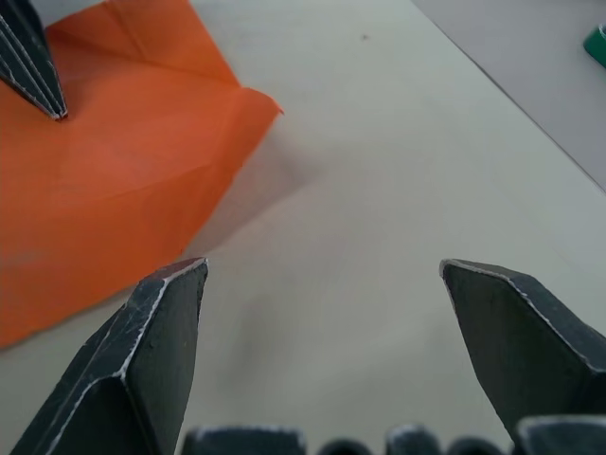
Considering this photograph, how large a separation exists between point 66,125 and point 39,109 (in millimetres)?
13

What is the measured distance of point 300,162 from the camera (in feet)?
0.58

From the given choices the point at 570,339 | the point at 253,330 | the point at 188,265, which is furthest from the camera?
the point at 253,330

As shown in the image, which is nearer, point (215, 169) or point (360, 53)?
point (215, 169)

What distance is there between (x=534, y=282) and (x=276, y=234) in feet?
0.33

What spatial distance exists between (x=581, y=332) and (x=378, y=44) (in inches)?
8.85

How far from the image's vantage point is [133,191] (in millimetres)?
144

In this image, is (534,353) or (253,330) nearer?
(534,353)

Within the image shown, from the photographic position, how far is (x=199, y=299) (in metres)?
0.10

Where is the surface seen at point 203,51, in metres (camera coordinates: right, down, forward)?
(-0.051, -0.087, 0.186)

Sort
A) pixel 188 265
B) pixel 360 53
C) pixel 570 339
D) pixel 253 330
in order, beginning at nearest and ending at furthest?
pixel 570 339, pixel 188 265, pixel 253 330, pixel 360 53

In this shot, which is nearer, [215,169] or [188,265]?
[188,265]

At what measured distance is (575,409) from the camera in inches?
2.30

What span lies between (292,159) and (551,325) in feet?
0.43

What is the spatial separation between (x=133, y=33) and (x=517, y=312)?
202mm

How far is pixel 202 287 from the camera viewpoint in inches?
4.03

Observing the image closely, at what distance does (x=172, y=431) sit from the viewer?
7.1 centimetres

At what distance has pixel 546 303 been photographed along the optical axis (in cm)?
6.8

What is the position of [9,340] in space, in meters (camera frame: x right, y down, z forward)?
(-0.096, 0.038, 0.120)

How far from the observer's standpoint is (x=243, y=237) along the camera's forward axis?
0.496 feet

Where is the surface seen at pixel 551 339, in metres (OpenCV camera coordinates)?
(0.042, 0.020, 0.062)

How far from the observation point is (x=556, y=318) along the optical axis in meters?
0.07

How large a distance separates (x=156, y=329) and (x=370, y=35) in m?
0.24
